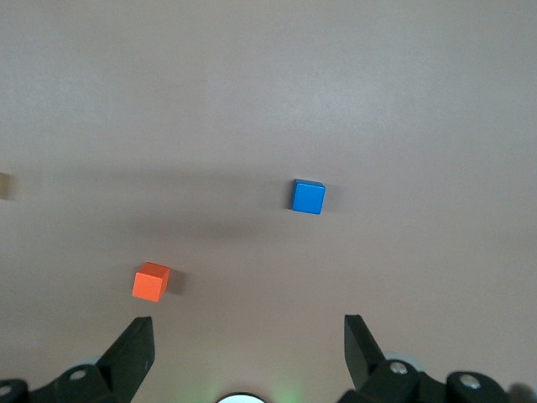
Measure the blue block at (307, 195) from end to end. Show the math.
Actual size ≈ 5.2 cm
Edges: (305, 211), (310, 182)
Size in the image = √((310 - 305)² + (211 - 182)²) = 29 px
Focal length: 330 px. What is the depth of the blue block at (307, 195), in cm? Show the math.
Depth = focal length × actual size / size in the image = 330 × 5.2 / 29 = 59.2 cm
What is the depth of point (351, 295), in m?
0.646
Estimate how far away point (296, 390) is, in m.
0.697
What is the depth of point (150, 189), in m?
0.607
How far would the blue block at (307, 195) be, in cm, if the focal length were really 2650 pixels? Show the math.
Depth = focal length × actual size / size in the image = 2650 × 5.2 / 29 = 475.2 cm
